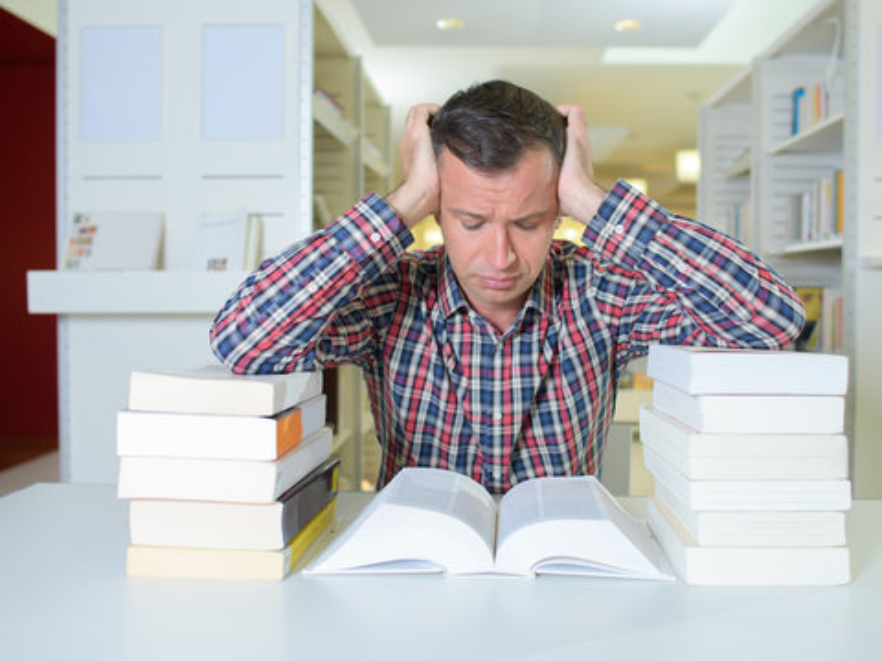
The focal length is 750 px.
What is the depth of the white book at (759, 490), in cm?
70.9
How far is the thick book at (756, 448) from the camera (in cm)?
71.0
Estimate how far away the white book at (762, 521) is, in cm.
71.4
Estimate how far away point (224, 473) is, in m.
0.718
